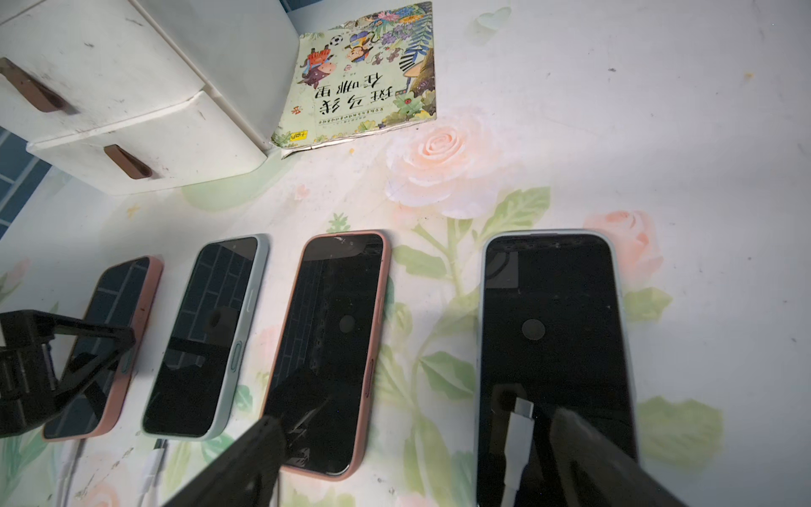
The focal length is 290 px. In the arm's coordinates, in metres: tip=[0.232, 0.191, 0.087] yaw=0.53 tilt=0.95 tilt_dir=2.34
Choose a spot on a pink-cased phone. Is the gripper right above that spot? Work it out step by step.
Pink-cased phone: at (364, 410)
Spot straight below the gripper: (453, 420)
Gap right in the image ≈ -0.052 m
Gap up in the image ≈ 0.004 m
Image right, in the arm's axes = (cos(yaw), sin(yaw)) = (cos(0.53), sin(0.53)) = (0.863, 0.506)
Image up, in the arm's axes = (-sin(yaw), cos(yaw)) = (-0.506, 0.863)
Move = gap right × image right + gap up × image up = -0.052 × (0.863, 0.506) + 0.004 × (-0.506, 0.863) = (-0.047, -0.023) m
Goal = tip + move = (0.232, 0.191) + (-0.047, -0.023) = (0.185, 0.168) m
Distance to move = √((-0.047)² + (-0.023)²) = 0.052 m
Lined up (within 0.02 m)? 0.052 ≥ 0.02, so no
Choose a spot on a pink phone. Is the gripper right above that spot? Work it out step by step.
Pink phone: at (319, 386)
Spot straight below the gripper: (453, 420)
Gap right in the image ≈ -0.085 m
Gap up in the image ≈ 0.017 m
Image right, in the arm's axes = (cos(yaw), sin(yaw)) = (cos(0.53), sin(0.53)) = (0.863, 0.506)
Image up, in the arm's axes = (-sin(yaw), cos(yaw)) = (-0.506, 0.863)
Move = gap right × image right + gap up × image up = -0.085 × (0.863, 0.506) + 0.017 × (-0.506, 0.863) = (-0.082, -0.028) m
Goal = tip + move = (0.232, 0.191) + (-0.082, -0.028) = (0.150, 0.163) m
Distance to move = √((-0.082)² + (-0.028)²) = 0.087 m
Lined up (within 0.02 m)? 0.087 ≥ 0.02, so no
